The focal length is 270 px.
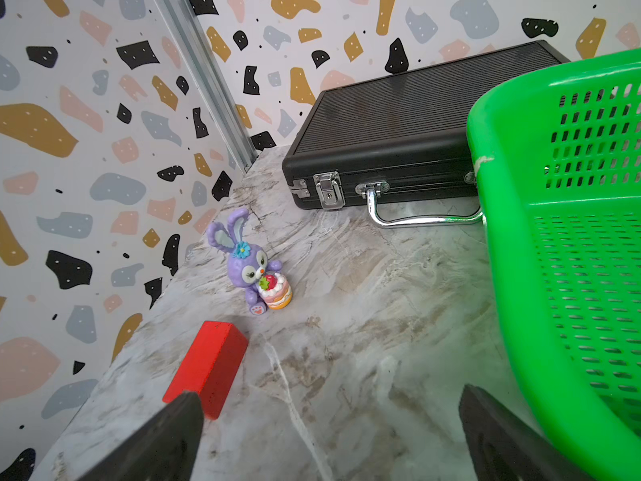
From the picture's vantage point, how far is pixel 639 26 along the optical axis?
293 mm

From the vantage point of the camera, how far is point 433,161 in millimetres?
242

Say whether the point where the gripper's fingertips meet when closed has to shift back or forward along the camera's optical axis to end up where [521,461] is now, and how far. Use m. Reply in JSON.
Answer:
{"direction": "back", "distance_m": 0.033}

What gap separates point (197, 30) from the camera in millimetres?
409

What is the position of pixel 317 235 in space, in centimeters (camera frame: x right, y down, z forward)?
(-0.2, -0.5, 29.2)

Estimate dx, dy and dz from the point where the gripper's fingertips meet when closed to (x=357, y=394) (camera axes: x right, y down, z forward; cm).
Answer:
(2.1, 4.3, 8.1)

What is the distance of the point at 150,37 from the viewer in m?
0.373

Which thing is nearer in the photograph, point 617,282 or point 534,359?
point 534,359

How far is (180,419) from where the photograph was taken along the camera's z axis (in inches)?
3.26

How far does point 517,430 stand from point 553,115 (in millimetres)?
211

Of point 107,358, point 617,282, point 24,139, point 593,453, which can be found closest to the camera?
point 593,453

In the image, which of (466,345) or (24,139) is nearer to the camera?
(466,345)

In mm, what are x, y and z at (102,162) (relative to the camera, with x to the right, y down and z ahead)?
(-248, -83, 321)

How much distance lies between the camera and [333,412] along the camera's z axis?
0.173m

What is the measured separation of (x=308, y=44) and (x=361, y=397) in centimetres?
41.8

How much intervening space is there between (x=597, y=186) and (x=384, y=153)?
6.65 inches

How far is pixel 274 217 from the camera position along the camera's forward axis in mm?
342

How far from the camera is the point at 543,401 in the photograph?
7.3 cm

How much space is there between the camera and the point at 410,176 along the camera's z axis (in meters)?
0.257

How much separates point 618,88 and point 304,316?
26.7 centimetres

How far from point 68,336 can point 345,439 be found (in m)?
0.303

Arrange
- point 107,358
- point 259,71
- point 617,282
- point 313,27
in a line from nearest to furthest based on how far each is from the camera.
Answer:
point 617,282 < point 107,358 < point 313,27 < point 259,71

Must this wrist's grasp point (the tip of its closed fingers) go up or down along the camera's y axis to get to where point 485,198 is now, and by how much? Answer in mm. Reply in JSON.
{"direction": "up", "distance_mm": 71}

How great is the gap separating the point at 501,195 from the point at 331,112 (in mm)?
264

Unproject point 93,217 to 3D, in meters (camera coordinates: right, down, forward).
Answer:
(-0.251, -0.024, 0.313)

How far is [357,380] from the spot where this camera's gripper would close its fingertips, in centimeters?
9.7

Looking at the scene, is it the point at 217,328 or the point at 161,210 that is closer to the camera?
the point at 217,328
